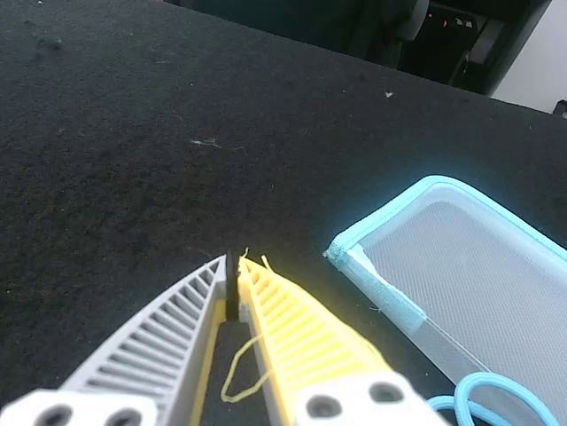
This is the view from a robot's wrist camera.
foreground pick, pixel (x=283, y=189) vs pixel (x=128, y=311)	pixel (x=128, y=311)
range delta pixel (x=386, y=140) minus pixel (x=290, y=219)	7 cm
straight-line distance pixel (x=290, y=219) to pixel (x=308, y=100)	15 cm
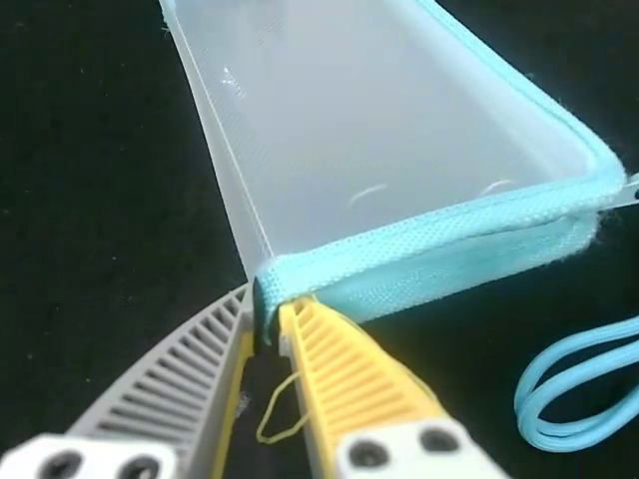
foreground pick, pixel (x=145, y=428) vs pixel (x=510, y=441)	pixel (x=145, y=428)
straight-line distance pixel (x=513, y=88) to pixel (x=369, y=38)	8 cm
